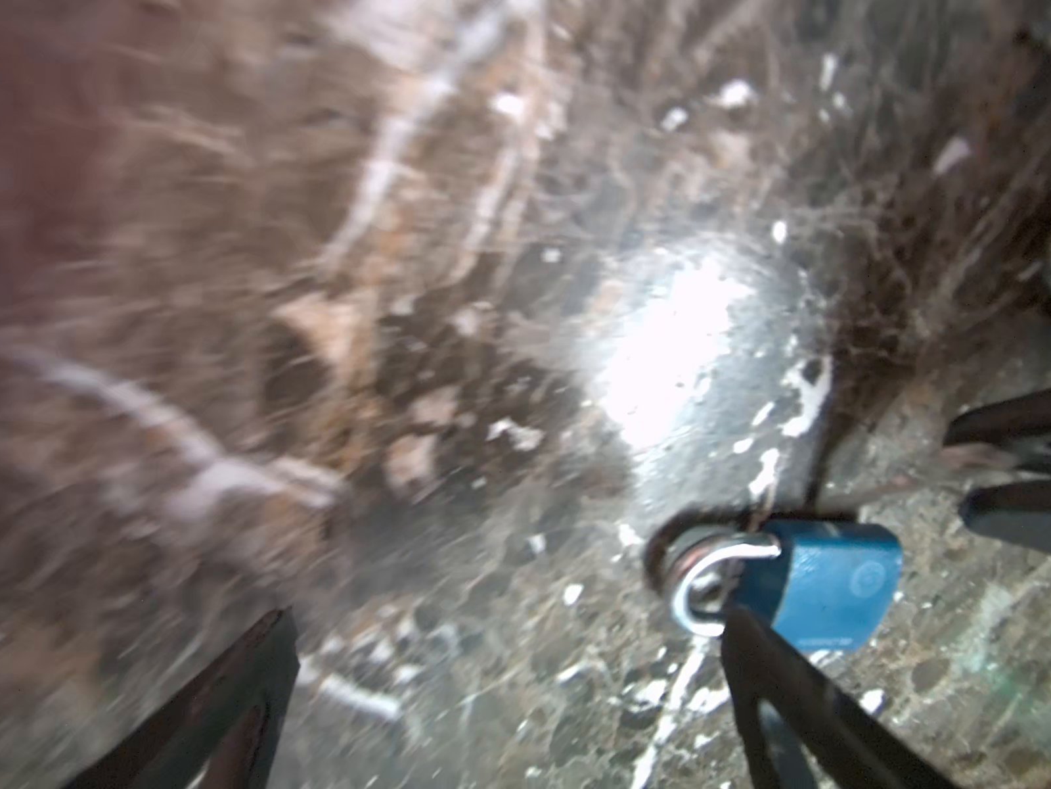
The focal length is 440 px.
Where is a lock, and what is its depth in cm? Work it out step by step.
Pixel: (822, 584)
Edges: (663, 579), (895, 590)
Apparent size = sqrt((895 - 663)^2 + (590 - 579)^2) = 232 px
Actual size: about 6.2 cm
Depth = focal length * actual size / apparent size = 440 * 6.2 / 232 = 11.8 cm
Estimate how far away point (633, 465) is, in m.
0.114
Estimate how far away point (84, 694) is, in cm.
11.5
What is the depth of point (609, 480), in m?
0.114
